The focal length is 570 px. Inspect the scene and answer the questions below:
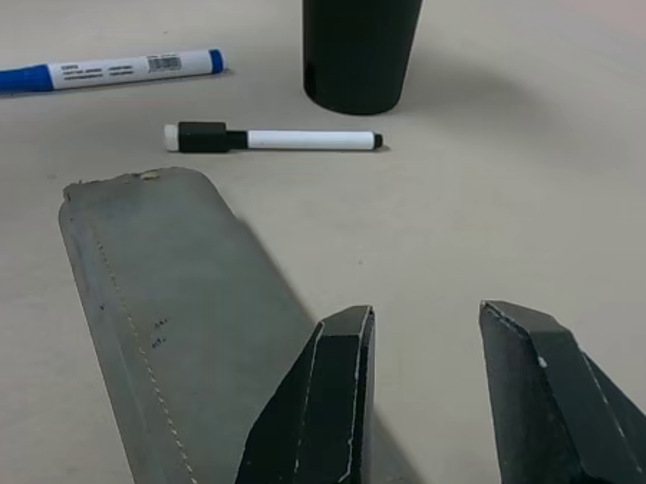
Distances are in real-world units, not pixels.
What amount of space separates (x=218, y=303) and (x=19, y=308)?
0.240ft

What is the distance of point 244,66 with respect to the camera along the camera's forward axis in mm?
354

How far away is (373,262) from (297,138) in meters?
0.09

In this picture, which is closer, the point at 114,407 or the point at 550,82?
the point at 114,407

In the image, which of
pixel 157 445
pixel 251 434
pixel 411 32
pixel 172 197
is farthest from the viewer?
pixel 411 32

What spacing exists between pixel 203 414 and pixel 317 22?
23.1cm

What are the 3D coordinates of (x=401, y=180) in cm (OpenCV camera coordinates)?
(3.7, -2.9, 26.6)

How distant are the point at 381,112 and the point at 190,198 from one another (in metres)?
0.15

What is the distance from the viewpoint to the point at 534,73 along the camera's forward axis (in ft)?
1.25

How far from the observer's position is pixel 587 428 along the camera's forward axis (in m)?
0.06

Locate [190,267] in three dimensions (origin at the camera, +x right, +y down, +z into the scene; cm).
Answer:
(-4.2, 0.8, 18.2)

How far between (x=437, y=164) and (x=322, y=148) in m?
0.06

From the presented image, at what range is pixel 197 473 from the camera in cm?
12.6

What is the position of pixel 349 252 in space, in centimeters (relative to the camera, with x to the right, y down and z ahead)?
(1.1, 0.4, 22.3)

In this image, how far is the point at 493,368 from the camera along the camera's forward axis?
9.2 cm

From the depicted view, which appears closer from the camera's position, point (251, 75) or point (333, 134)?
point (333, 134)

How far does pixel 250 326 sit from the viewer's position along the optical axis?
0.16 metres

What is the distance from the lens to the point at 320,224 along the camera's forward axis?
9.29 inches

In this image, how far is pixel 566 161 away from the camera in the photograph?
289 millimetres

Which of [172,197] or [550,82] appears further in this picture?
[550,82]

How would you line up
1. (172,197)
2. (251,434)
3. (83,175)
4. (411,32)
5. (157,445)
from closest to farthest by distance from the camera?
(251,434) < (157,445) < (172,197) < (83,175) < (411,32)

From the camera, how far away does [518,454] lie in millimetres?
75

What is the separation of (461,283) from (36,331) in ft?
0.48
